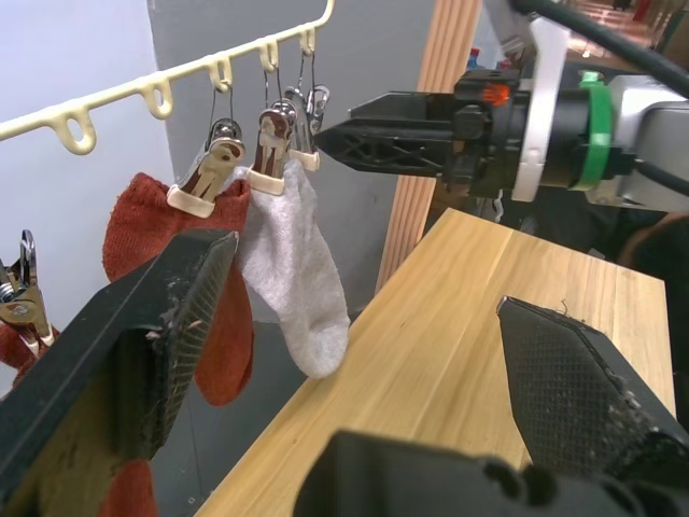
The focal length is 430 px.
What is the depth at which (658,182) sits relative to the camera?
180 mm

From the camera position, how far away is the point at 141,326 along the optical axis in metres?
0.062

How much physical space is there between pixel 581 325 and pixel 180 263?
7.8 centimetres

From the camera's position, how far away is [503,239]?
1.592ft

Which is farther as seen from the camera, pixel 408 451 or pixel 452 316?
pixel 452 316

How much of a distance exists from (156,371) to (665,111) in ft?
0.690

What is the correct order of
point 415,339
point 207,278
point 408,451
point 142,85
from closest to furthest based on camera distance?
point 408,451
point 207,278
point 142,85
point 415,339

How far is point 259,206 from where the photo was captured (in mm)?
213

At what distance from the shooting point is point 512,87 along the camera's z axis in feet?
0.631

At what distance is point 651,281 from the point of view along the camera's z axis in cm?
43.5

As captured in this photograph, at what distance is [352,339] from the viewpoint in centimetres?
39.8

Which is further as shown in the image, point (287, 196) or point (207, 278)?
point (287, 196)

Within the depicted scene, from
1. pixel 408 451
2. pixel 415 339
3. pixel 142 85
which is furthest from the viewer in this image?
pixel 415 339

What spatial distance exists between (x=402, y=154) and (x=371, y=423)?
0.216m

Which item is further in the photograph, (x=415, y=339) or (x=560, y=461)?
(x=415, y=339)

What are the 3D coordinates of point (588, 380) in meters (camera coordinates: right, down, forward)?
(0.043, 0.022, 0.073)

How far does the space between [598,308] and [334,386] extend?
281mm

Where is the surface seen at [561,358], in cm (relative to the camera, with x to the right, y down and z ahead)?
(4.2, 1.9, 8.1)

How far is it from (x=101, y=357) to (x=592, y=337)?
0.273 ft

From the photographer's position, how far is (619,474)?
0.065 m

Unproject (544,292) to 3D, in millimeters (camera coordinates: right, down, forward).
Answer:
(206, 36, 431)

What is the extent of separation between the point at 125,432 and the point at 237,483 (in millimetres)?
266

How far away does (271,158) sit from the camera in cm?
20.3
